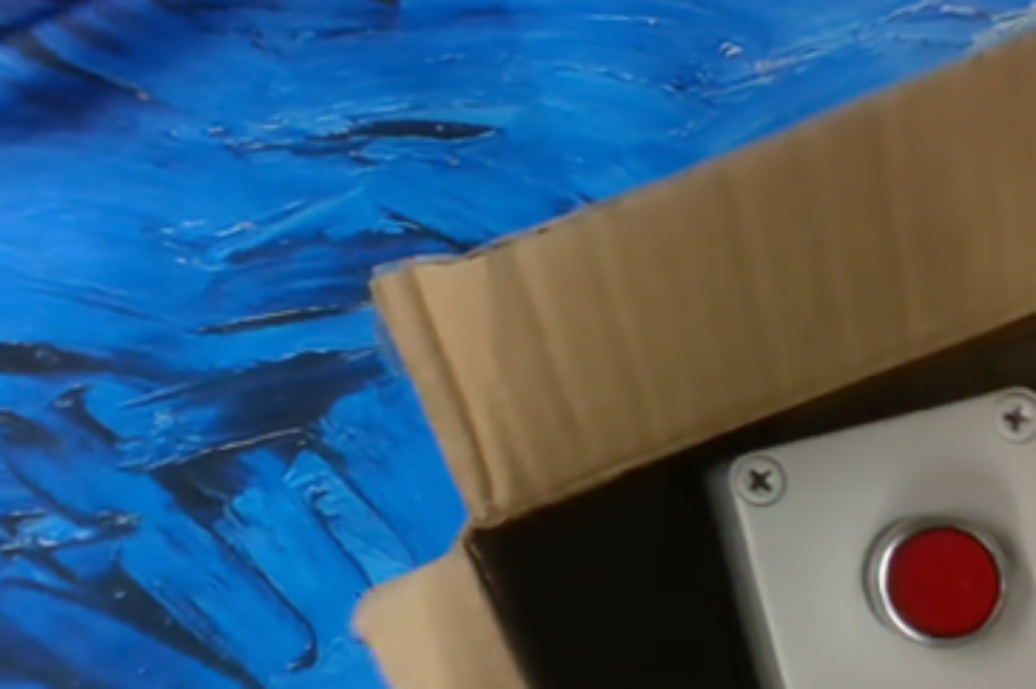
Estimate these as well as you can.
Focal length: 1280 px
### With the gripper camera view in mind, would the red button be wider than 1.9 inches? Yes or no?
No

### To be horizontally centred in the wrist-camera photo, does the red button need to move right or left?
Left

